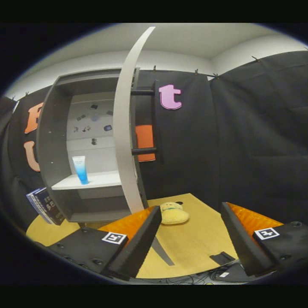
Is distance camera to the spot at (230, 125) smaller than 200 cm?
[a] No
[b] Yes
[b] Yes
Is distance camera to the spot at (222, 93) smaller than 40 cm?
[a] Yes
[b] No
[b] No
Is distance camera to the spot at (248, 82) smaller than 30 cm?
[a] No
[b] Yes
[a] No
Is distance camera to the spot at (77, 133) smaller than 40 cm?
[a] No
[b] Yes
[a] No
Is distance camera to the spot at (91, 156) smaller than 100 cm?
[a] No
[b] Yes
[b] Yes
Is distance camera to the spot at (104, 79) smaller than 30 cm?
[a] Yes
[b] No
[b] No
